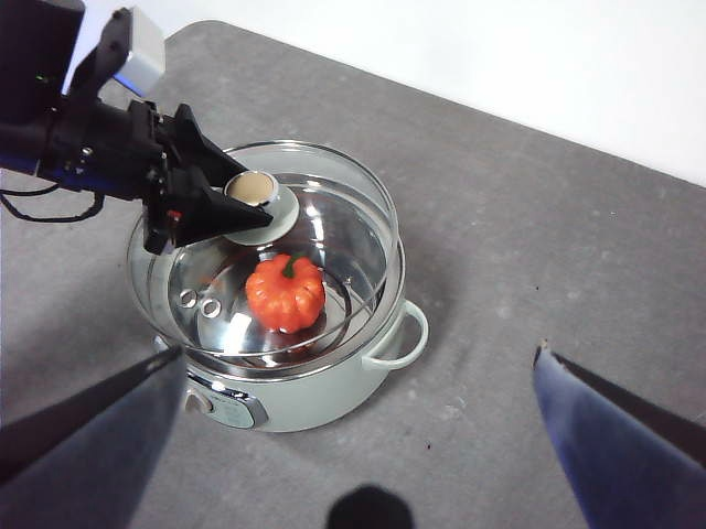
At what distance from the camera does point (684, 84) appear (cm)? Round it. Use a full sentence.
From where the picture was taken, point (684, 84) is about 62 cm away.
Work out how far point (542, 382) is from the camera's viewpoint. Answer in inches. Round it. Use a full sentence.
The distance between the lens and point (542, 382) is 5 in.
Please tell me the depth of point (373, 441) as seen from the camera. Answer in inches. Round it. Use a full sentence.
Seen from the camera, point (373, 441) lies at a depth of 19 in.
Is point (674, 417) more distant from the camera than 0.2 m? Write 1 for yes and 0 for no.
0
